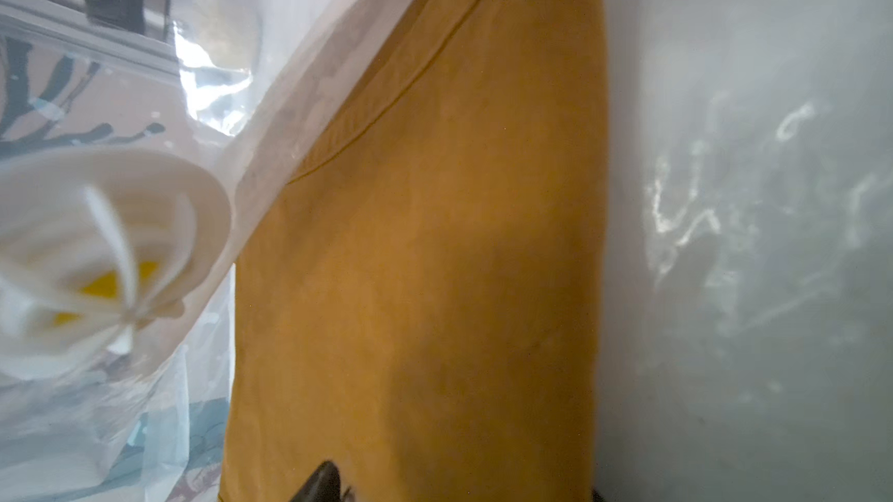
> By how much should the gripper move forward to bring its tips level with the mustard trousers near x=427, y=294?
It's 3.3 cm.
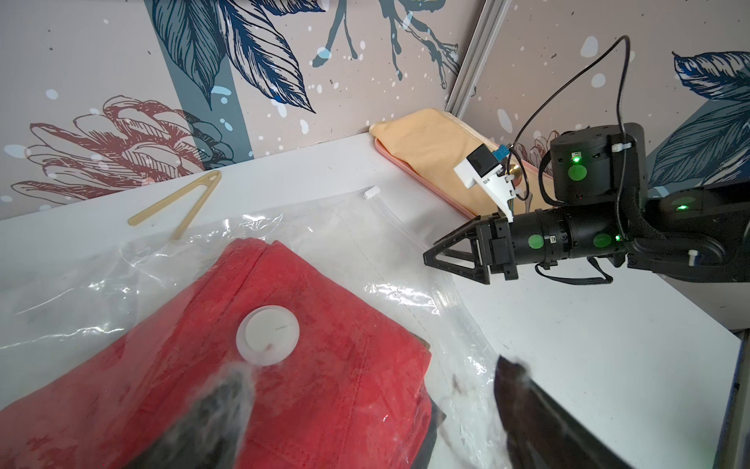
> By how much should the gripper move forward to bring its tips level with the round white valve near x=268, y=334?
It's 11.0 cm.
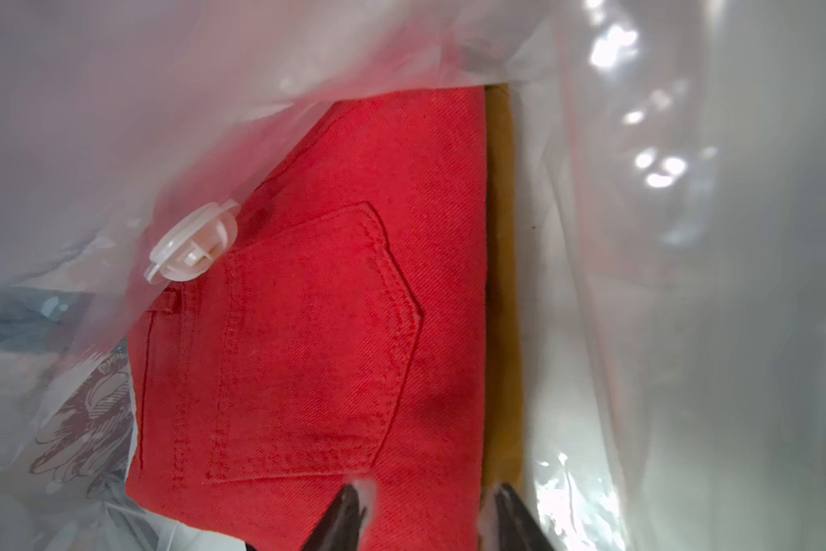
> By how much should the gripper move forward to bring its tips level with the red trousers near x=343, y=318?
It's 7.3 cm.
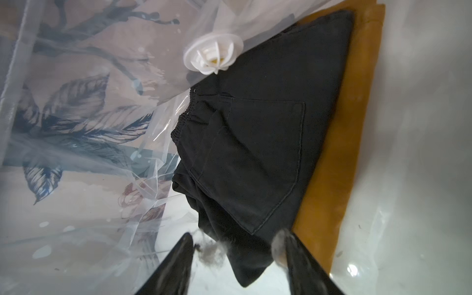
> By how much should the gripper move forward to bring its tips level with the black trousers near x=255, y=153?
It's 11.6 cm.
